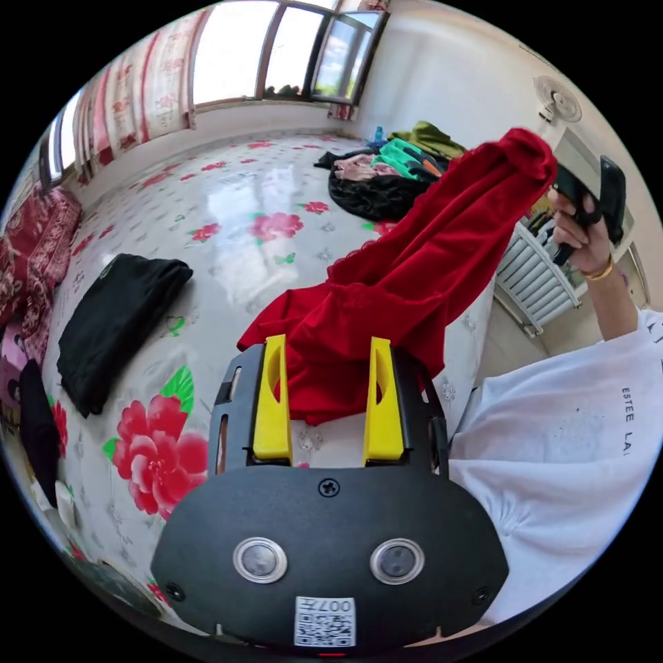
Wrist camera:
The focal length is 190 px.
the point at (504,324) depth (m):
1.708
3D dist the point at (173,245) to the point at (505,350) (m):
2.517
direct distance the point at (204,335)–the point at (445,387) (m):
0.411
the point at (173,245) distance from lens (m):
0.351
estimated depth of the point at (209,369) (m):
0.249
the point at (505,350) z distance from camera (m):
1.541
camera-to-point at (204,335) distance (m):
0.270
